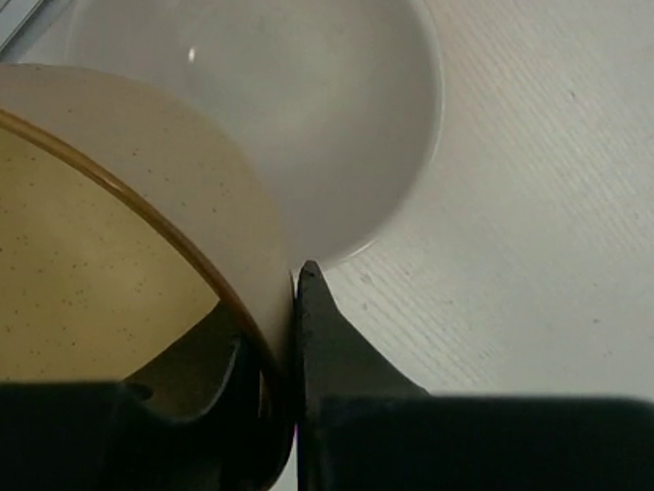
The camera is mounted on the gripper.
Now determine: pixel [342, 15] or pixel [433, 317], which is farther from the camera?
pixel [433, 317]
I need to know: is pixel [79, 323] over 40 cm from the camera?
no
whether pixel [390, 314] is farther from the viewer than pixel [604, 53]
yes
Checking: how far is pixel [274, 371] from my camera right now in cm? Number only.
10.5
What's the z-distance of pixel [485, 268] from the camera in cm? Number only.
25.8
